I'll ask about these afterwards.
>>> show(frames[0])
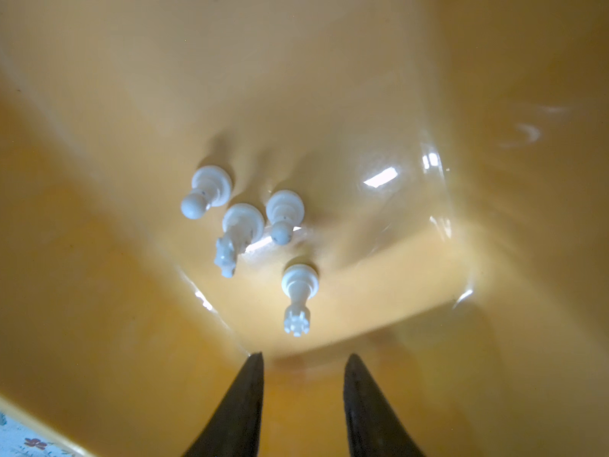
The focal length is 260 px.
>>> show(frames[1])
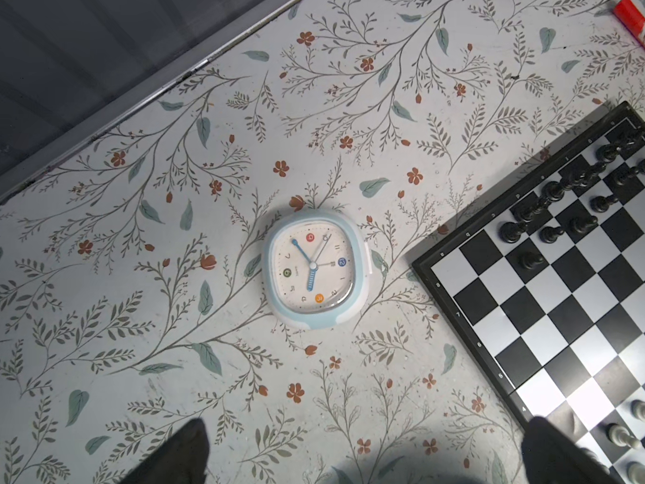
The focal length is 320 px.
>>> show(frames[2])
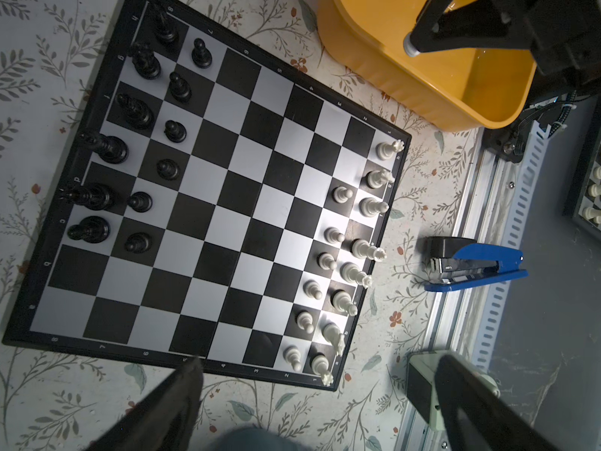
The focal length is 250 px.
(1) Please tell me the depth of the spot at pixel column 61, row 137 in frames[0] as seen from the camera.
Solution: Its depth is about 0.099 meters.
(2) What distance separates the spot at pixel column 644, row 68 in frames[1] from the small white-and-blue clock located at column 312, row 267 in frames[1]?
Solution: Best guess: 0.421 meters.
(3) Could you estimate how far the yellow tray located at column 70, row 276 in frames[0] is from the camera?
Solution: It's roughly 0.095 meters from the lens.
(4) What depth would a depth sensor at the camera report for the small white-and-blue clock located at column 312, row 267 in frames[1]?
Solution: Around 0.295 meters.
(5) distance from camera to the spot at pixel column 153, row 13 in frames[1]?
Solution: It's about 0.368 meters away.
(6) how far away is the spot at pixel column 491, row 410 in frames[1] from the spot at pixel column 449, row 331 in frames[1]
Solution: ~0.078 meters
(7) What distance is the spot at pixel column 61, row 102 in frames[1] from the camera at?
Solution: Its depth is about 0.393 meters.
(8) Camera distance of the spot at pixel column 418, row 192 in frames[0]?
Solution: It's about 0.105 meters away.
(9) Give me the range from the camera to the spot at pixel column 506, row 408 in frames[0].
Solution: Somewhere near 0.109 meters.
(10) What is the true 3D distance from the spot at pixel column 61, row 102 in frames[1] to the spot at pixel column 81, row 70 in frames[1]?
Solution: Roughly 0.043 meters.
